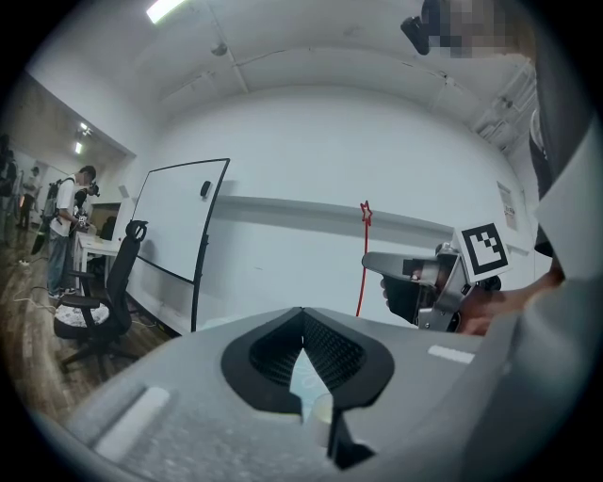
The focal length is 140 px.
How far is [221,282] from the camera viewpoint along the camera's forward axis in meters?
1.058

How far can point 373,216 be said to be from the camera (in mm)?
955

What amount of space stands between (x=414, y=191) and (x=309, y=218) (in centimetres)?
81.8

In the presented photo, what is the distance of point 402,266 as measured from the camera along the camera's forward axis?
15.3 cm

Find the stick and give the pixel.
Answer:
[362, 284]

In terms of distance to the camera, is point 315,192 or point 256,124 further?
point 256,124

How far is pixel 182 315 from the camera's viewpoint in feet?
3.398

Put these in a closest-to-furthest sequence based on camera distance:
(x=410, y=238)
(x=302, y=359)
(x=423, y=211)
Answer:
1. (x=302, y=359)
2. (x=423, y=211)
3. (x=410, y=238)

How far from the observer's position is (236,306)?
3.321 feet

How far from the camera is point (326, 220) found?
104.6cm

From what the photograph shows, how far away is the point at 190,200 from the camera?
87.7cm

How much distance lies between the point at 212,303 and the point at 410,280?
4.463 ft

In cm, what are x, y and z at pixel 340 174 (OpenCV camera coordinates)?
(27.2, -46.2, 94.0)

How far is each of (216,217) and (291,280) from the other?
871mm

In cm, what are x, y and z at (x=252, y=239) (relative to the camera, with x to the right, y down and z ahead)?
(-39.7, 0.0, 109.0)

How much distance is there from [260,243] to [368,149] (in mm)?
1142

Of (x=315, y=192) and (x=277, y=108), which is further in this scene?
(x=277, y=108)

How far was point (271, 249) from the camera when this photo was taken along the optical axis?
105.7 centimetres
